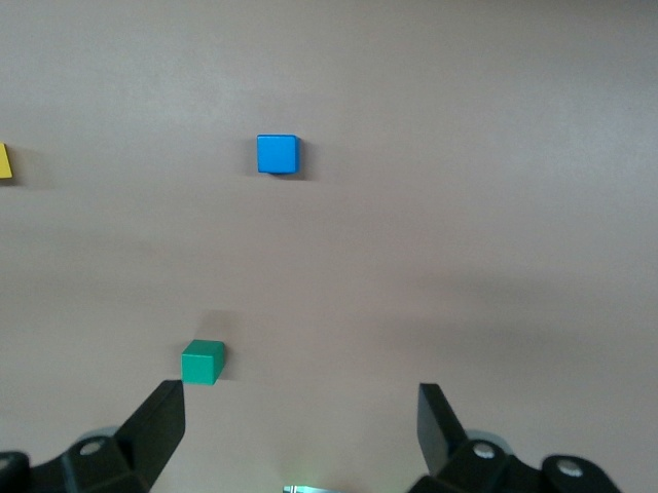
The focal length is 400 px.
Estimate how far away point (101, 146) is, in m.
0.573
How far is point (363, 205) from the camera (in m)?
0.578
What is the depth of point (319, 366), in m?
0.635
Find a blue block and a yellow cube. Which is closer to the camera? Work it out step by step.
Blue block: pixel (278, 149), depth: about 52.2 cm
Yellow cube: pixel (5, 169), depth: about 57.5 cm
Depths: 52.2 < 57.5
Closer: blue block
